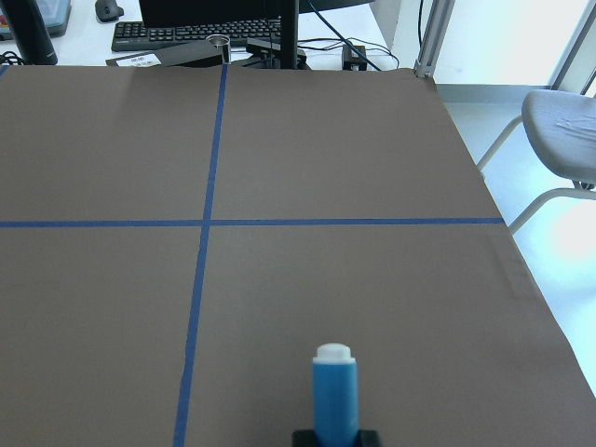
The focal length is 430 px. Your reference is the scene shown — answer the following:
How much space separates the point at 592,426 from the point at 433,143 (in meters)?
0.440

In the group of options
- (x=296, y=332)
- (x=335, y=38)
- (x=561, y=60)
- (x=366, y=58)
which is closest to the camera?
(x=296, y=332)

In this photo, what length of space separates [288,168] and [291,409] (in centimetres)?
34.9

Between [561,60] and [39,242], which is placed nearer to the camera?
[39,242]

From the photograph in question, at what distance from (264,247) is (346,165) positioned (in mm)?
202

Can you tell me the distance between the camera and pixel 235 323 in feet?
1.519

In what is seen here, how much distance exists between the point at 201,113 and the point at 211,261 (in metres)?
0.317

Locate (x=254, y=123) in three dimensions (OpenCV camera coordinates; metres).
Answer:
(-0.072, -0.164, 0.713)

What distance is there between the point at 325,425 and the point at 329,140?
1.909 feet

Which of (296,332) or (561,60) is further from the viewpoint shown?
(561,60)

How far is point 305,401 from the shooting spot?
412 millimetres

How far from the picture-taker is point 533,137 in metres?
1.517

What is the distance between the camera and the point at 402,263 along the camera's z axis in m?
0.531

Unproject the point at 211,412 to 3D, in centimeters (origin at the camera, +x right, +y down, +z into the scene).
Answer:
(-8.1, 17.7, 40.0)

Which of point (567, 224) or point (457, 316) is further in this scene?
point (567, 224)

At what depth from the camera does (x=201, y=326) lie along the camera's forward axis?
45.9cm

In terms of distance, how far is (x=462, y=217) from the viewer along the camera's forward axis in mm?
590

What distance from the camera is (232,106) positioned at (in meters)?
0.743

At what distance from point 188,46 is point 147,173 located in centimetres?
47.6

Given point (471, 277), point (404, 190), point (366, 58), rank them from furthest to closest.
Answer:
point (366, 58) > point (404, 190) > point (471, 277)

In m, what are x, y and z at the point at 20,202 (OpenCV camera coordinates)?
(-0.367, -0.026, 0.565)

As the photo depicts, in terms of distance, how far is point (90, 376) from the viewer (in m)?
0.416

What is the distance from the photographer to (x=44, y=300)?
0.469 meters
